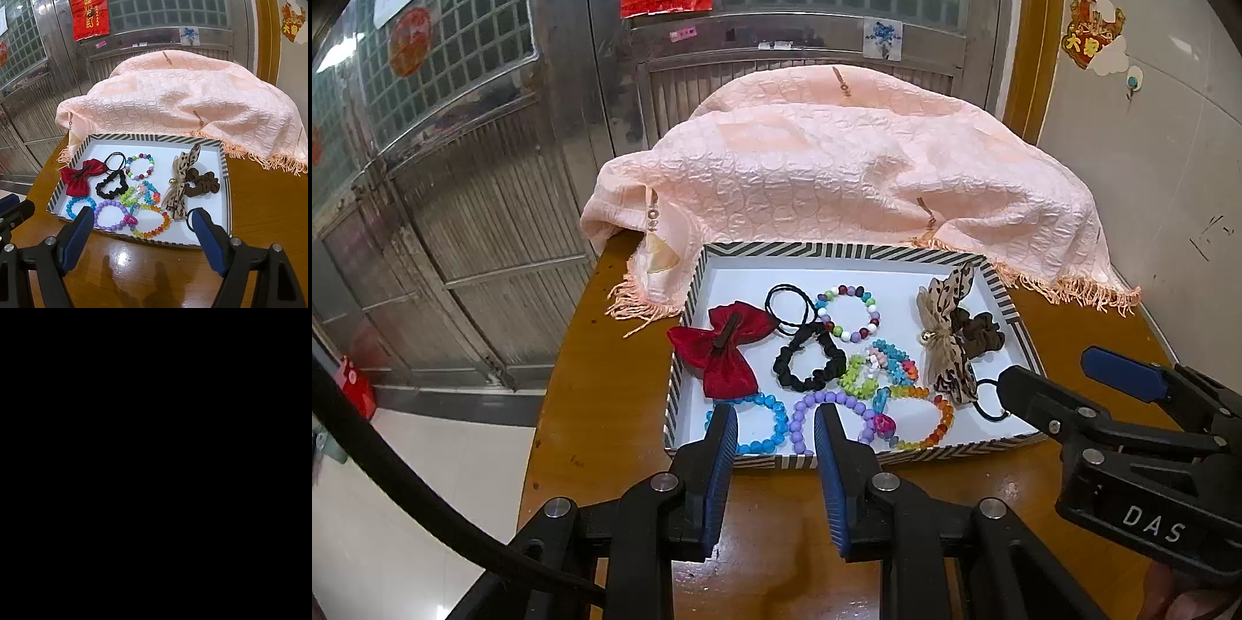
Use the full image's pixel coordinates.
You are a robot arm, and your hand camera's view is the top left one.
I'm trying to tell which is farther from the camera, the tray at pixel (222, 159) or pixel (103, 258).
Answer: the tray at pixel (222, 159)
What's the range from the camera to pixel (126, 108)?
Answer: around 378 mm
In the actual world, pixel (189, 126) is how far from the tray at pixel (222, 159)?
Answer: around 137 mm
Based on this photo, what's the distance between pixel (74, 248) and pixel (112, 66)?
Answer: around 696 mm
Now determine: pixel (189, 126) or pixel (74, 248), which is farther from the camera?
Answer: pixel (189, 126)
